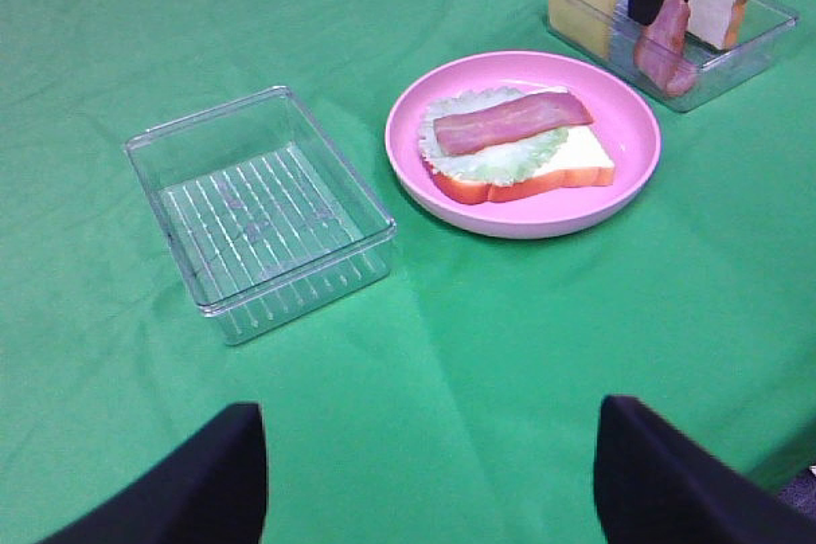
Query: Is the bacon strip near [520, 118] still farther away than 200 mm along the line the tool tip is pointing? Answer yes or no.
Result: Yes
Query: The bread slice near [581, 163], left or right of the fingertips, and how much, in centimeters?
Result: Should be 12 cm right.
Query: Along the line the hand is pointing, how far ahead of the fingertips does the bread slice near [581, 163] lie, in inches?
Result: Close to 15 in.
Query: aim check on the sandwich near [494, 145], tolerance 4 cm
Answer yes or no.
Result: No
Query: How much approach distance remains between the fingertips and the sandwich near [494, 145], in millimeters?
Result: Roughly 407 mm ahead of the tips.
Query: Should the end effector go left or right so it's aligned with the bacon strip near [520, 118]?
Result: Right!
